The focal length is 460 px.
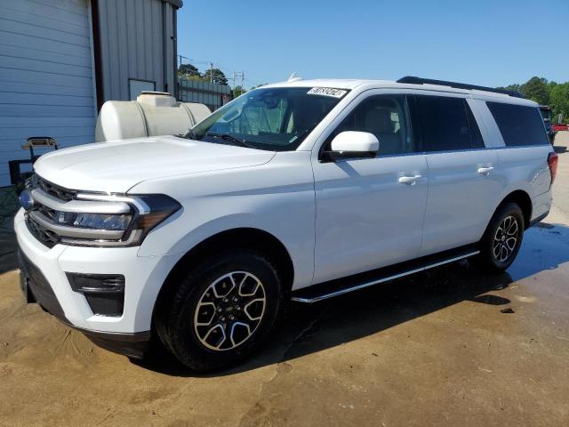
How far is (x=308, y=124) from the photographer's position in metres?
3.35

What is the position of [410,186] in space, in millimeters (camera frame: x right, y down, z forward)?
(1005, -217, 3693)

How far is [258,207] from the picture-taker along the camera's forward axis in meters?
2.83

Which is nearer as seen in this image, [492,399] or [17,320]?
[492,399]

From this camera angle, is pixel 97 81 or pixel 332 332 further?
pixel 97 81

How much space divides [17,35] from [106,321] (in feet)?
24.5

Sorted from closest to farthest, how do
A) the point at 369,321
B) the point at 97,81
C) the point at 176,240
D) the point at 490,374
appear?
the point at 176,240 → the point at 490,374 → the point at 369,321 → the point at 97,81

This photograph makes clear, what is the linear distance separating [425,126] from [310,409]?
2.55 m

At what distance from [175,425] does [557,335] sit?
317 centimetres

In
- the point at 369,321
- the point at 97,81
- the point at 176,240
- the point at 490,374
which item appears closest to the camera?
the point at 176,240

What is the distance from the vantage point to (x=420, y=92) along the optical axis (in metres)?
4.06

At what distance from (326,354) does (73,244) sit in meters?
1.84

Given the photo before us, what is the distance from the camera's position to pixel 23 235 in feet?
9.43

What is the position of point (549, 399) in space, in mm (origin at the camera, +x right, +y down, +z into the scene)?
(1677, 1177, 2922)

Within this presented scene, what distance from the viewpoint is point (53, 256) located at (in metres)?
2.47

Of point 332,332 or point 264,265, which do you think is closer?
point 264,265

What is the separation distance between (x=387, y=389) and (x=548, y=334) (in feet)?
6.04

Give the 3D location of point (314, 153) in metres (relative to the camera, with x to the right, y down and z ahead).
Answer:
(0.20, -0.41, 3.16)

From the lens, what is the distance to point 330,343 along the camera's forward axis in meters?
3.44

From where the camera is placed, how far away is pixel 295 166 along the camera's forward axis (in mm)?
3061

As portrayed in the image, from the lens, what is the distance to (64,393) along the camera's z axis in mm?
2676

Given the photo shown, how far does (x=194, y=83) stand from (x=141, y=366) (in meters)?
20.7

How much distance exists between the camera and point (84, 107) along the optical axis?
9.48 m
